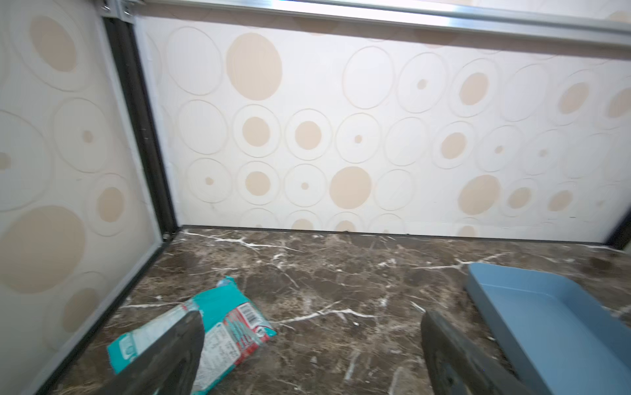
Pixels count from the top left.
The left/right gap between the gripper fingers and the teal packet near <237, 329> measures 9.8 cm left.
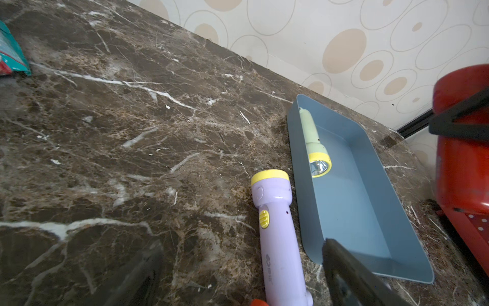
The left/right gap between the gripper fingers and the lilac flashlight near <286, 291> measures 3.6 cm right.
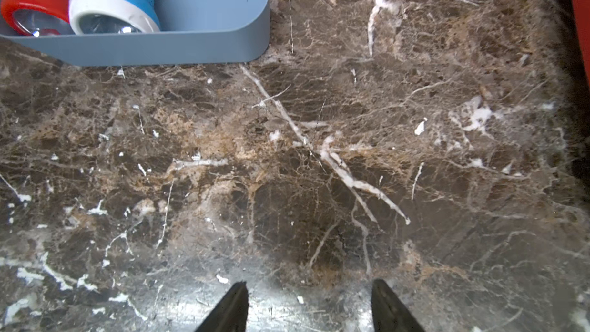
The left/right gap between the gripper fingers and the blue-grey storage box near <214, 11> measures 8.1 cm left.
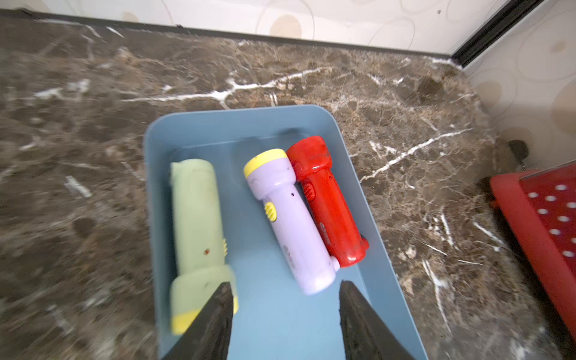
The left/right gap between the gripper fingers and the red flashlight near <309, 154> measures 2.3 cm right.
